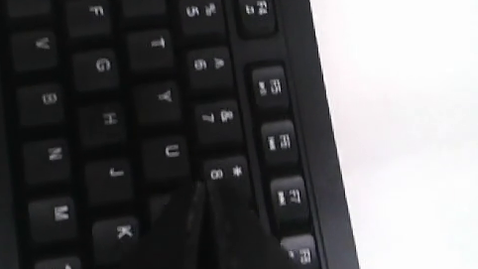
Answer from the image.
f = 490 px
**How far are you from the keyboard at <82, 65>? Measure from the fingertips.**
~2.9 inches

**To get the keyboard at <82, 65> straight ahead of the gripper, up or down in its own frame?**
up

